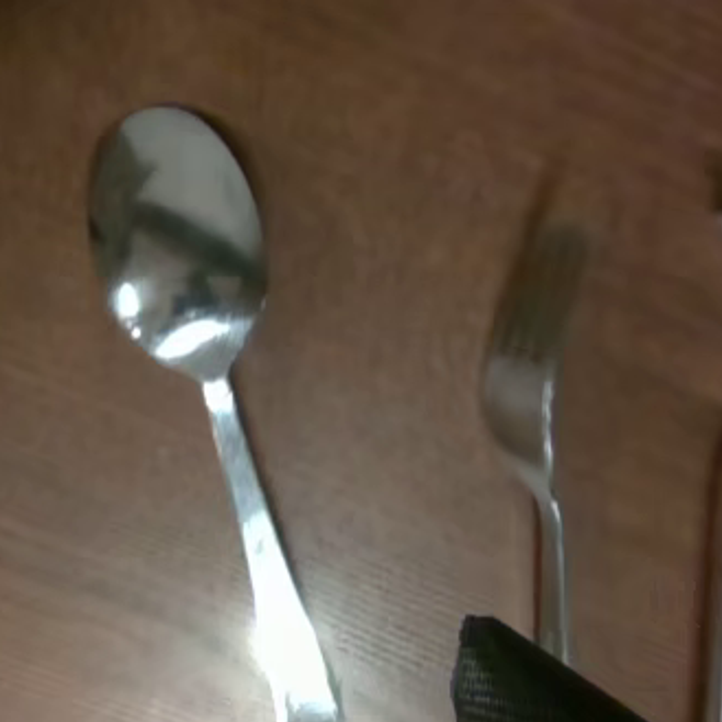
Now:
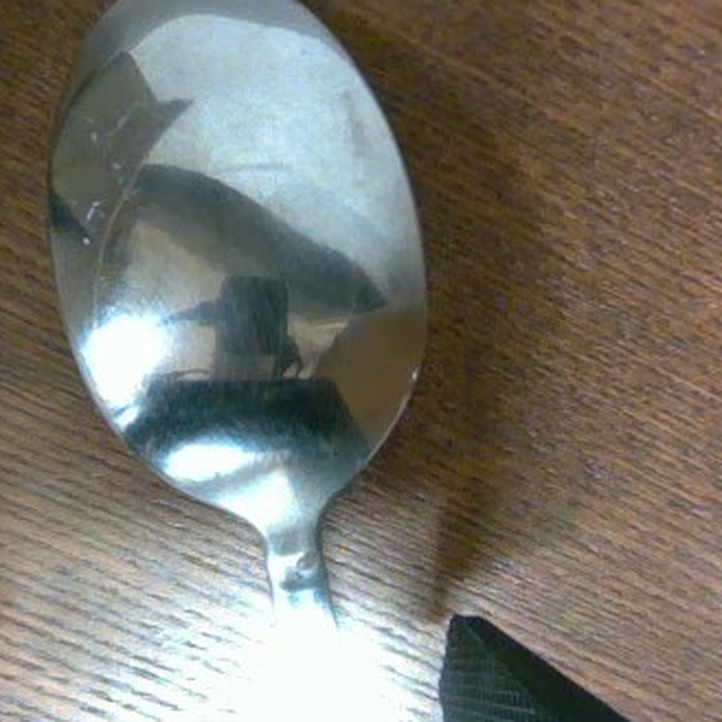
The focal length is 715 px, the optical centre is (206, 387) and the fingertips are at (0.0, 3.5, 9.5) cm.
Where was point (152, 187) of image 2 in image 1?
[138, 213]
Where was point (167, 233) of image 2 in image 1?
[147, 237]
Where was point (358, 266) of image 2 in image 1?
[233, 254]
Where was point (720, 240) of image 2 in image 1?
[434, 225]
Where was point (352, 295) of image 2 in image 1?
[231, 268]
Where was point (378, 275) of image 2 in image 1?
[243, 257]
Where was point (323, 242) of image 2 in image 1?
[216, 244]
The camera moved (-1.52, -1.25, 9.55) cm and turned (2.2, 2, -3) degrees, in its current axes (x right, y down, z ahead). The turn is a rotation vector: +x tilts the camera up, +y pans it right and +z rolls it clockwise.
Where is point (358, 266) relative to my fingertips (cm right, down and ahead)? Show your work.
Same point in image 1: (233, 254)
Lens distortion: small
Without the rotation = (233, 254) rotated by (-2.2, -2, 3) degrees = (214, 283)
Shift in x = 214 - 358 = -144 px
Pixels from centre = 214 - 206 = 8 px
Depth = (focal length × move right - pixels from centre × move ahead) / shift = (715 × (-1.52) - 8 × 9.55) / (-144) = (-1086.8 - 76.4) / (-144) = -1163.2 / (-144) = 8.1 cm
Right of the camera = (x - centre x) × depth / focal length = (358 - 206) × 8.1 / 715 = 1.7 cm
Down from the camera = (y - centre y) × depth / focal length = (266 - 387) × 8.1 / 715 = -1.4 cm
Offset = (right, down, depth) - fingertips = (1.7, -1.4, 8.1) - (0.0, 3.5, 9.5) = (1.7, -4.9, -1.4) cm
Between the fingers? no
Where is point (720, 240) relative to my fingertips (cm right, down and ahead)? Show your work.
Same point in image 1: (434, 225)
Lens distortion: small
Without the rotation = (434, 225) rotated by (-2.2, -2, 3) degrees = (412, 266)
Shift in x = 412 - 720 = -308 px
Pixels from centre = 412 - 206 = 206 px
Depth = (focal length × move right - pixels from centre × move ahead) / shift = (715 × (-1.52) - 206 × 9.55) / (-308) = (-1086.8 - 1967.3) / (-308) = -3054.1 / (-308) = 9.9 cm
Right of the camera = (x - centre x) × depth / focal length = (720 - 206) × 9.9 / 715 = 7.1 cm
Down from the camera = (y - centre y) × depth / focal length = (240 - 387) × 9.9 / 715 = -2.0 cm
Offset = (right, down, depth) - fingertips = (7.1, -2.0, 9.9) - (0.0, 3.5, 9.5) = (7.1, -5.5, 0.4) cm
Between the fingers? no
